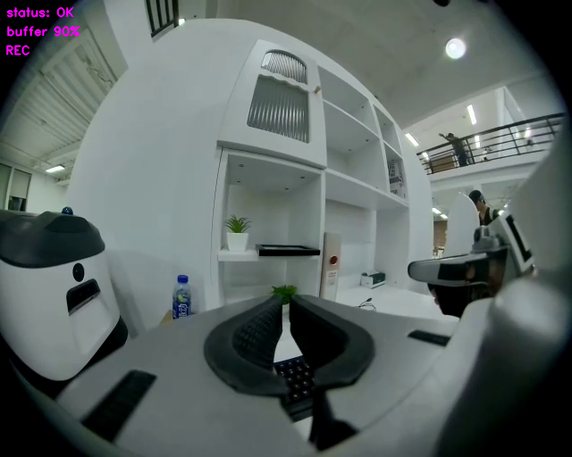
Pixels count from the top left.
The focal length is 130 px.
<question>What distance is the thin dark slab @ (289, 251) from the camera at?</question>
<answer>Somewhere near 30.8 cm.</answer>
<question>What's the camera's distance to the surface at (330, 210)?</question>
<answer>Maybe 73.5 cm.</answer>
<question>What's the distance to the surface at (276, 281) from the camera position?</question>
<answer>The camera is 60.6 cm from the surface at (276, 281).</answer>
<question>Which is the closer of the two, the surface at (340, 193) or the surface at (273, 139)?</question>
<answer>The surface at (273, 139) is closer.</answer>
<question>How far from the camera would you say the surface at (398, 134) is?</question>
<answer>Approximately 66.6 cm.</answer>
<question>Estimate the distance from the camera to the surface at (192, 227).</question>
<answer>I'd estimate 52.0 cm.</answer>
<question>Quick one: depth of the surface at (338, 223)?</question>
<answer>Estimated at 75.6 cm.</answer>
